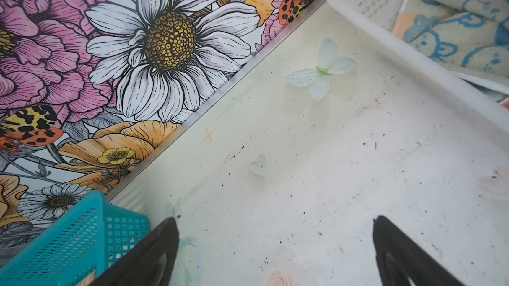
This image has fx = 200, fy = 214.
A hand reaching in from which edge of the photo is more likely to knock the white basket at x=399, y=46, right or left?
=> right
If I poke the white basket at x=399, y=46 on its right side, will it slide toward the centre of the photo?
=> yes
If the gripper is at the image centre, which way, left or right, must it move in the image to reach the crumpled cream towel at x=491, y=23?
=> right
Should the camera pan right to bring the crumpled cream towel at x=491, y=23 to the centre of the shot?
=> yes
